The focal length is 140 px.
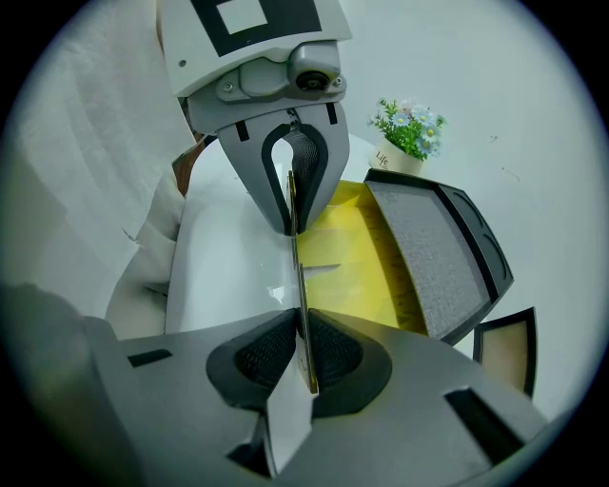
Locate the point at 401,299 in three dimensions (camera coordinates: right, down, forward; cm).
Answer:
(12.0, 7.3, 15.2)

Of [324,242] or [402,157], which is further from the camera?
[402,157]

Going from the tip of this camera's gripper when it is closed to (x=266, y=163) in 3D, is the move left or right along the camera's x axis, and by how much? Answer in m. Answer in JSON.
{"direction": "left", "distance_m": 0.022}

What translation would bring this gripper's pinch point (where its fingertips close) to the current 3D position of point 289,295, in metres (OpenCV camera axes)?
(-0.010, 0.009, 0.048)

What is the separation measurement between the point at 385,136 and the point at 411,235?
27.2 cm

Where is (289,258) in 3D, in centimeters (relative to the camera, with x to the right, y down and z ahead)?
(-1.9, 2.3, 17.7)

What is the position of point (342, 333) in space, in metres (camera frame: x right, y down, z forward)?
(0.020, 0.050, 0.067)

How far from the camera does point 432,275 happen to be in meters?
0.115

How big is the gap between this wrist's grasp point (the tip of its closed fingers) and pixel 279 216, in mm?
78

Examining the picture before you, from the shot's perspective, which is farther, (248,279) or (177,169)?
(177,169)

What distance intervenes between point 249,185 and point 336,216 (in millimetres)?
138

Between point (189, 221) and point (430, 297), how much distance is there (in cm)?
32.6

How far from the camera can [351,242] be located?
0.190 meters

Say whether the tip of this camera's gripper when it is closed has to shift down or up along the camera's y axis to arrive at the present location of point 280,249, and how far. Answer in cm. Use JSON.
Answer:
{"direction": "up", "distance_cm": 4.1}

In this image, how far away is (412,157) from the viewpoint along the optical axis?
231 mm

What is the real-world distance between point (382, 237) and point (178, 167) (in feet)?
5.828

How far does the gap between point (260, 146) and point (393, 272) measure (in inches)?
7.94

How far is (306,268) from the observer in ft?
0.549

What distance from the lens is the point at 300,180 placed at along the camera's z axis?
0.138 m

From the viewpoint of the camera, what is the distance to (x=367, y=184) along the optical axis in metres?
0.178

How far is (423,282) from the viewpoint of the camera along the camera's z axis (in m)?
0.110

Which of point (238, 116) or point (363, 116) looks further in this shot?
point (363, 116)

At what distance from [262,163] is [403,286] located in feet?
0.682

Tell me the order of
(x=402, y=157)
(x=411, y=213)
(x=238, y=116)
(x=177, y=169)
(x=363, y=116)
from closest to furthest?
(x=238, y=116), (x=411, y=213), (x=402, y=157), (x=363, y=116), (x=177, y=169)

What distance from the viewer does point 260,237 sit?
19.0 centimetres

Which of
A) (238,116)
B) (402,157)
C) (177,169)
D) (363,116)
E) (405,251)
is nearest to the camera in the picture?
(238,116)

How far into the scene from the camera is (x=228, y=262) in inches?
6.60
